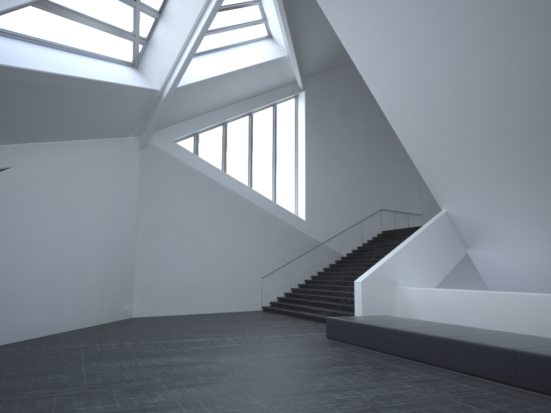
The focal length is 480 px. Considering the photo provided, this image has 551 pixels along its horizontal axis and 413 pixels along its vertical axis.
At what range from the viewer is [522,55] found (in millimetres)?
9253

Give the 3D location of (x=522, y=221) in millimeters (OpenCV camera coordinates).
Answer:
(7241, 434, 14006)

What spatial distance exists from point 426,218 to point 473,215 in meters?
9.91

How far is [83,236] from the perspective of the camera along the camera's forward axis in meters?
12.6

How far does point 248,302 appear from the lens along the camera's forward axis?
60.0ft

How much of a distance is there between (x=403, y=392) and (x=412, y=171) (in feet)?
70.3

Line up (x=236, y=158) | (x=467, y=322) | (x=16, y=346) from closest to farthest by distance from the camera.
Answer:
(x=16, y=346), (x=467, y=322), (x=236, y=158)

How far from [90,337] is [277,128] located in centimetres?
1281

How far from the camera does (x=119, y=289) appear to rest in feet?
47.6

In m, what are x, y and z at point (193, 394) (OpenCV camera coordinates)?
(-1.00, 2.29, 5.81)

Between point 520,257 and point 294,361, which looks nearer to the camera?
point 294,361

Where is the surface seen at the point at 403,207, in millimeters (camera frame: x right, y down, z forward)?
(6781, 71, 25213)

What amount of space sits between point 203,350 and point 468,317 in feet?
21.0

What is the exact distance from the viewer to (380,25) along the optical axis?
1154 cm

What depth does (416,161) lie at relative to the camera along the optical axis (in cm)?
1570

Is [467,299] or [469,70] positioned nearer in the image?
[469,70]

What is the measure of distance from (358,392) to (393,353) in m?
2.13

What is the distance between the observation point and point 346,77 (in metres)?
23.4

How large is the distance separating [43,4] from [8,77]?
6.24ft

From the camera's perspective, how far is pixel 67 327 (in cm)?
1181

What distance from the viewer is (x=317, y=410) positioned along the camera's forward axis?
516cm

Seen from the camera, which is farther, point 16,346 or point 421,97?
point 421,97

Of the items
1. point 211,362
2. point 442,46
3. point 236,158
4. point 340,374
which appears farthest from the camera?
point 236,158
